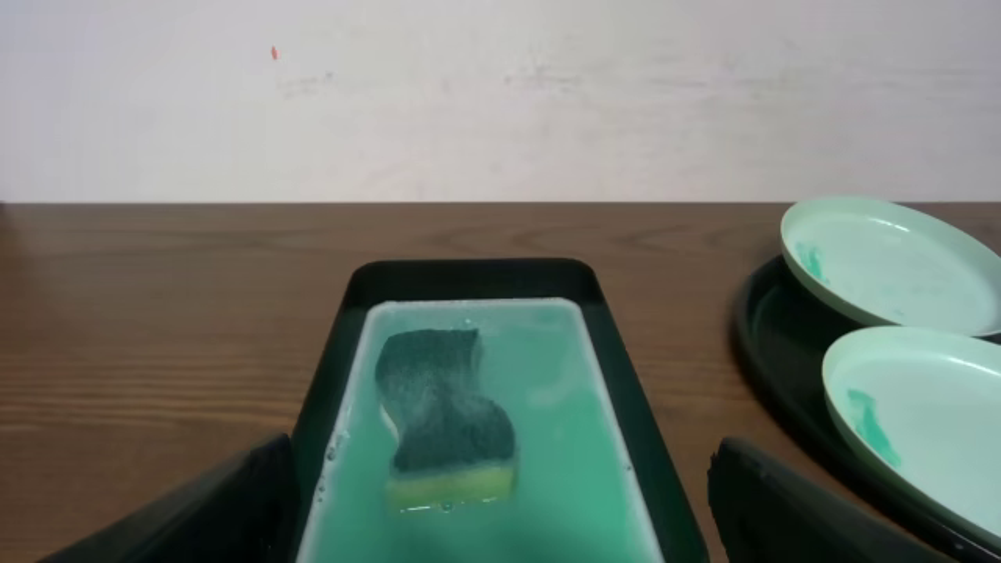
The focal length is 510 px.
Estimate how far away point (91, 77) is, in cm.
51.8
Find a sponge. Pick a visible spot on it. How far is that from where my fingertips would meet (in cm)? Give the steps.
Where the fingertips would meet: at (499, 462), depth ≈ 9.5 cm
Sponge: at (449, 424), depth ≈ 30.8 cm
Forward = object depth - fingertip depth = 30.8 - 9.5 = 21.3 cm
Right of the fingertips ≈ -3.2 cm
Down from the fingertips ≈ 5.2 cm
Distance = √(forward² + right² + down²) = √(21.3² + (-3.2)² + 5.2²) = 22.2 cm
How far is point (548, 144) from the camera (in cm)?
58.7
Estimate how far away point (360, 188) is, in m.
0.601
